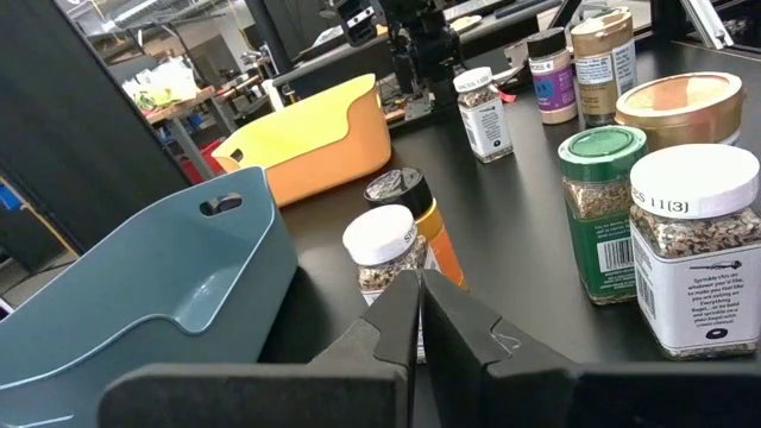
camera-relative depth of the green-lidded jar at (601, 152) versus the white-lidded spice jar at (479, 101): closer or farther? Closer.
Is the gripper positioned left of the green-lidded jar at (601, 152)? True or false? True.
Given the fingertips' 60 millimeters straight-line range, does the white lid at (382, 232) lie out of range? True or false? True.
Is the white-lidded spice jar at (479, 101) to be moved right or left in the image to line up with the gripper, which stays still? Left.
In the image, to move the white lid at (382, 232) to the green-lidded jar at (601, 152), is the direction down or up? Up.
With the white lid at (382, 232) as the fixed target, is the white-lidded spice jar at (479, 101) moved down or up in the image? Down.
